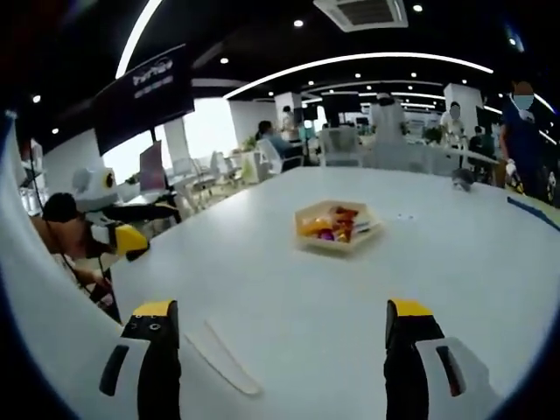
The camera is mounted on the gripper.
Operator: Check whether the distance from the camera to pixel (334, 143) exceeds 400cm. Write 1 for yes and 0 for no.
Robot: 0
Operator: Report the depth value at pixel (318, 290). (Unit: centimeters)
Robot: about 27.2cm
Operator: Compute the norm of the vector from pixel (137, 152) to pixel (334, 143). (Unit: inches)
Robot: about 161.7in
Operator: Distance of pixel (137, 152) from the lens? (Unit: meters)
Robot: about 3.074m
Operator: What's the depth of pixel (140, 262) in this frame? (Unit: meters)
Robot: about 0.405m
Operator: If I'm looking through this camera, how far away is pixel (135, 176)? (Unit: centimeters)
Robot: about 199.0cm
